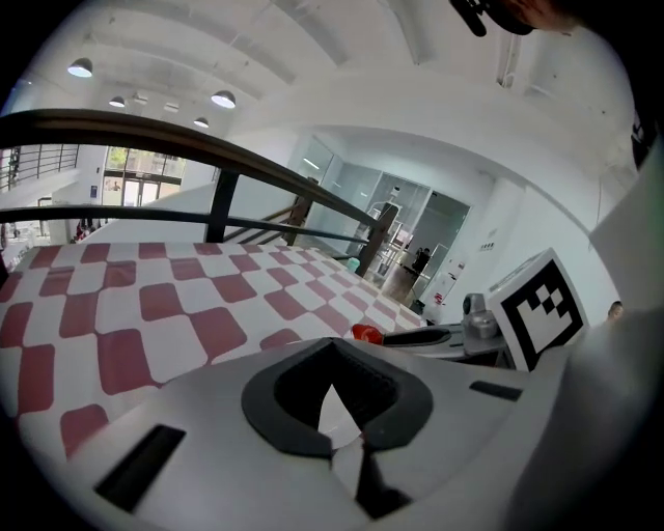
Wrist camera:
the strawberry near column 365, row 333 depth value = 5.9 in
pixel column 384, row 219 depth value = 62.6 in
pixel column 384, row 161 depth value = 117.9 in
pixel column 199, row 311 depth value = 7.6 in
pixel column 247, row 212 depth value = 72.7 in
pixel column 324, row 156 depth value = 132.6 in
